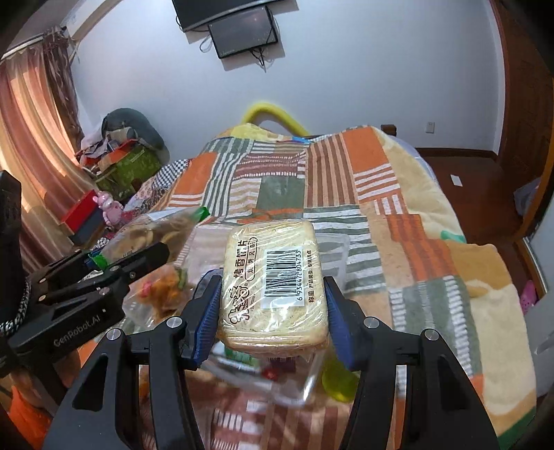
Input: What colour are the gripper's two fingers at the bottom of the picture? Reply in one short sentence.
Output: The gripper's fingers are black.
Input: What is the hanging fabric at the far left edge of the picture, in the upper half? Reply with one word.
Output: Curtain
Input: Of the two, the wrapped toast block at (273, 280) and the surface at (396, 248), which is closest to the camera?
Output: The wrapped toast block at (273, 280)
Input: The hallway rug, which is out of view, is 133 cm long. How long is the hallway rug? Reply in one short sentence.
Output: The hallway rug is 133 cm long.
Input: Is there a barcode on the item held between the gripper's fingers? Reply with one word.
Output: Yes
